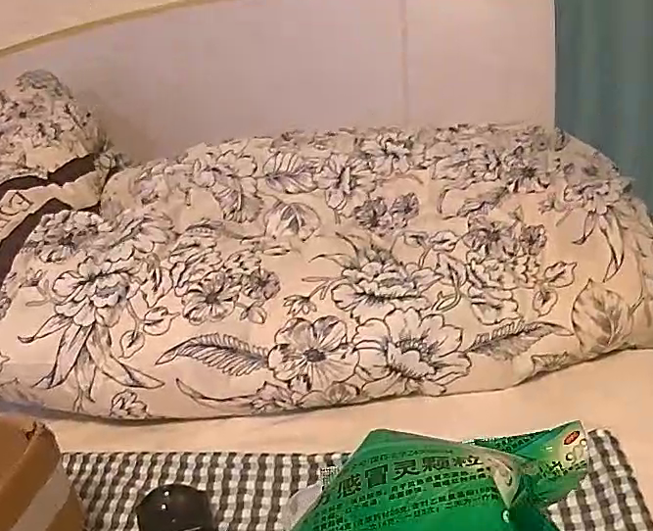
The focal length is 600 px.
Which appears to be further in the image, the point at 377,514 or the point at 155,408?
the point at 155,408

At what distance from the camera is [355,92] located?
132.9 cm

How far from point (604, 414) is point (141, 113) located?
1.233 metres

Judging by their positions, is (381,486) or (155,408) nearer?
(381,486)

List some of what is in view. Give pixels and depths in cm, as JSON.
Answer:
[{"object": "green packet", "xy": [440, 523], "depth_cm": 8.5}]

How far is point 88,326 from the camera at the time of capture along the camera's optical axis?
710mm

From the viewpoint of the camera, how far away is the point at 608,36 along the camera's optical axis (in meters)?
1.220

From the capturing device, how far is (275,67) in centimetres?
133.8

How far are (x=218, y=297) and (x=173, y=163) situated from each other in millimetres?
394

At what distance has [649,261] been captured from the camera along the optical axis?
75.7cm

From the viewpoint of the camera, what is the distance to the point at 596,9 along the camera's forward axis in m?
1.202

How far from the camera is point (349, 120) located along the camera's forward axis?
135.4 cm

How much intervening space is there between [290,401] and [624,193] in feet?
1.944

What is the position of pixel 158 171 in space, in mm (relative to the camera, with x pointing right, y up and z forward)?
(-292, 171, 1027)

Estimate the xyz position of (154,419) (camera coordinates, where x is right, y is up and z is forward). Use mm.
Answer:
(-220, -188, 728)

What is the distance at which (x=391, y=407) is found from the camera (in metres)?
0.700

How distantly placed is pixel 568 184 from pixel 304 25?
2.429 ft

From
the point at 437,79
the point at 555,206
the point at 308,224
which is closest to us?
the point at 555,206
